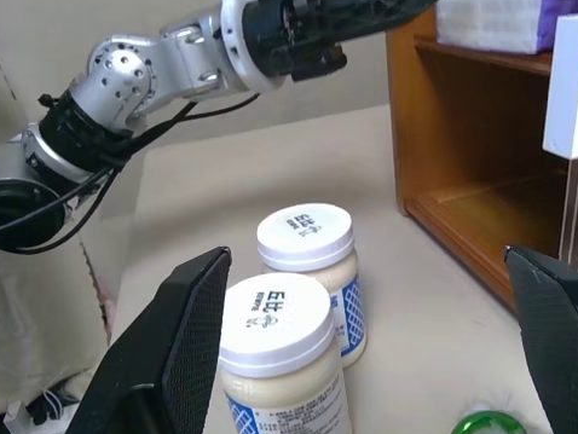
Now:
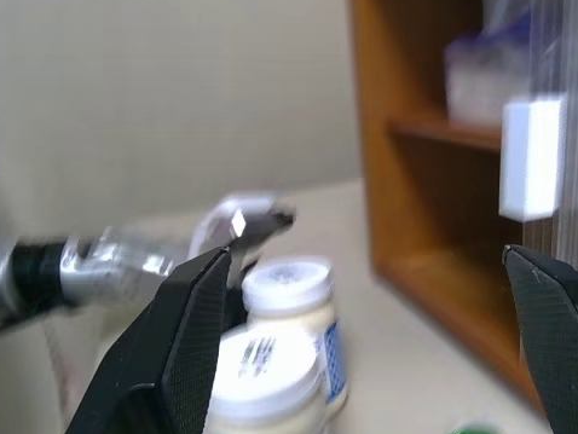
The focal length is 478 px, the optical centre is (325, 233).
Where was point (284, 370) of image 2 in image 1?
[297, 321]
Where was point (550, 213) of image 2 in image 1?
out of view
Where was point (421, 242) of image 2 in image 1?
[452, 175]
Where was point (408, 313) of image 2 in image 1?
[434, 251]
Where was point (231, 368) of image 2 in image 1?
[240, 317]
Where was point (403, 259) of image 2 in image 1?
[431, 193]
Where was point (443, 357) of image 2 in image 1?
[470, 299]
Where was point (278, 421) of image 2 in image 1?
[290, 374]
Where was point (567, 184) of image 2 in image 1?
out of view
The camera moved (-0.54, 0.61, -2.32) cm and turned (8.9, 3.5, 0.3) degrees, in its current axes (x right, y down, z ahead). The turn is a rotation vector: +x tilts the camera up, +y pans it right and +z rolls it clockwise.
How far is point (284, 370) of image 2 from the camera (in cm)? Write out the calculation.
Same point in image 1: (297, 321)
Lens distortion: small
Without the rotation = (297, 321) rotated by (-8.9, -3.5, -0.3) degrees = (266, 402)
Parallax in y = 402 - 370 = 32 px
Pixels from centre = 402 - 233 = 169 px
Depth = (focal length · move down - pixels from centre · move ahead) / parallax = (478 · 0.61 - 169 · (-2.32)) / 32 = (291.58 - (-392.08)) / 32 = 683.66 / 32 = 21.4 cm
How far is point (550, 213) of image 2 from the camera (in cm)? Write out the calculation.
Same point in image 1: out of view, so can't triangulate
Depth ≈ 24.0 cm
